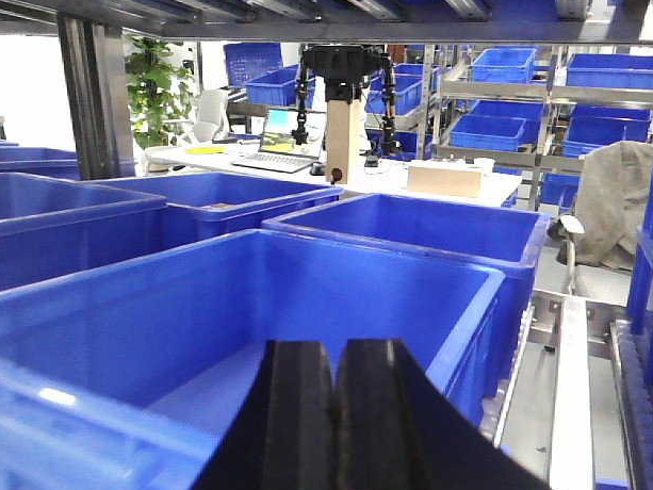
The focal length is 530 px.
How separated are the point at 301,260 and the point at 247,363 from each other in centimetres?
13.9

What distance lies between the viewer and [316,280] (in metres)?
0.630

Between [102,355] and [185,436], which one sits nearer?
[185,436]

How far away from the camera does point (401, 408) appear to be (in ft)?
0.303

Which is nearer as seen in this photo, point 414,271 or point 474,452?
point 474,452

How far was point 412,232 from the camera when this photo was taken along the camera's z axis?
3.387 feet

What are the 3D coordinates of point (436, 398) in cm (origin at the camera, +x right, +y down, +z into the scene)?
(2.0, 2.8, 9.5)

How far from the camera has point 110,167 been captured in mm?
1071

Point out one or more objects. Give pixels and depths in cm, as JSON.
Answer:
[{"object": "roller rail", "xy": [570, 398], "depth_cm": 66.3}]

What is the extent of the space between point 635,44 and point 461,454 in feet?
3.015

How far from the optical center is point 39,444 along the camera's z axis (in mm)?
228

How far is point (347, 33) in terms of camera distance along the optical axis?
3.187 feet

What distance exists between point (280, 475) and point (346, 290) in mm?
537

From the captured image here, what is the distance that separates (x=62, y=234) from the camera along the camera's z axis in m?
0.611

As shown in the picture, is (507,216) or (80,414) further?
(507,216)

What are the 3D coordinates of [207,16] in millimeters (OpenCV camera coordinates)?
(-236, -453, 1034)

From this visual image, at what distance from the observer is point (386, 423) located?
89 mm

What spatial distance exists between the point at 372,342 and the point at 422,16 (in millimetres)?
907
